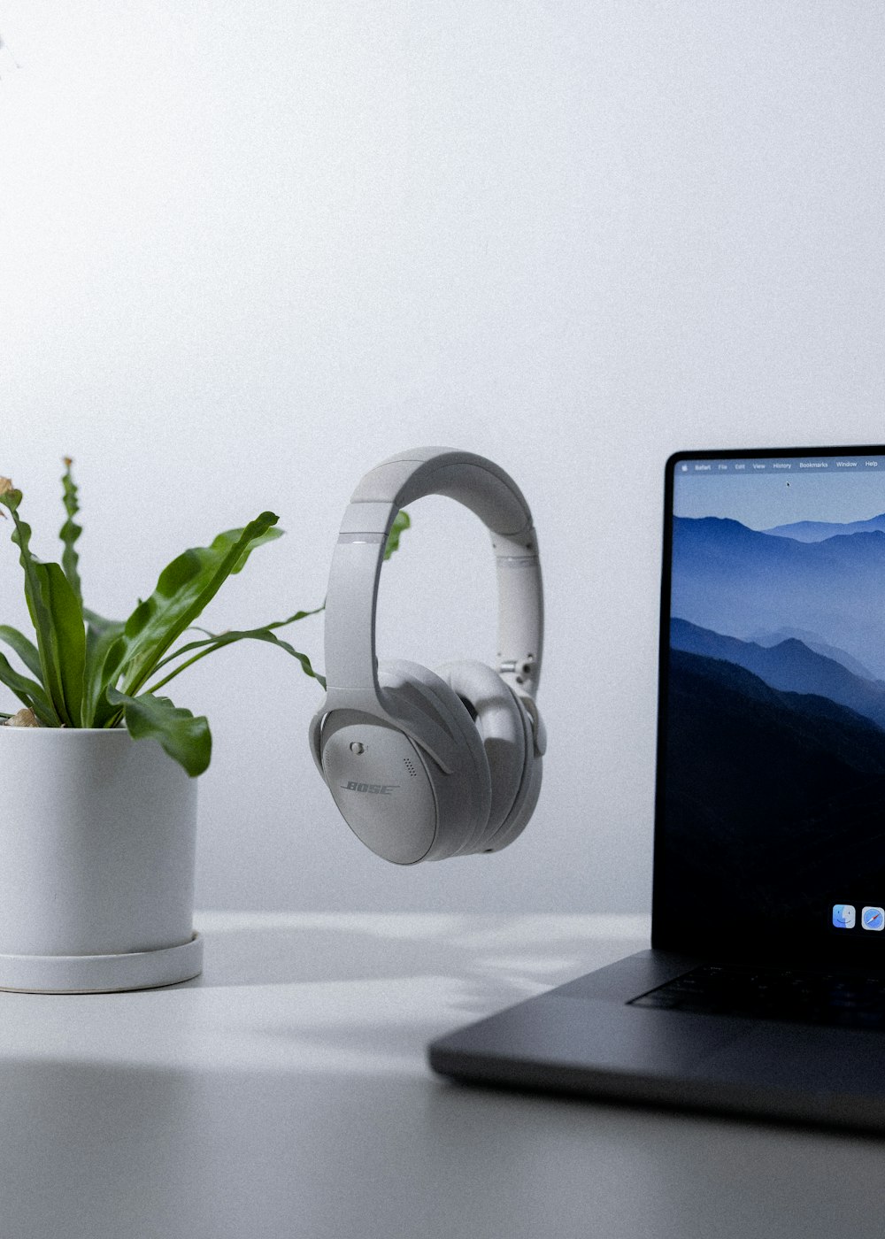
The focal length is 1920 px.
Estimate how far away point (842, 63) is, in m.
1.264
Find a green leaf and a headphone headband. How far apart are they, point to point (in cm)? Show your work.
Green leaf: at (185, 596), depth ~ 96.5 cm
Headphone headband: at (370, 561), depth ~ 86.2 cm
Gap in the image plane ~ 9.8 cm
Depth gap = 96.5 - 86.2 = 10.3 cm
Total distance = sqrt(gap in the image plane**2 + depth gap**2) = sqrt(9.8**2 + 10.3**2) = 14.2 cm
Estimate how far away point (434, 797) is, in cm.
85.9
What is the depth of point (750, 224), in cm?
127.6
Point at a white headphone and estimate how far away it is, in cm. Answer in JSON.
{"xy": [444, 715], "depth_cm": 87.0}
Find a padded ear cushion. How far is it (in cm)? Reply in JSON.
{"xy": [467, 772], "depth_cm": 87.2}
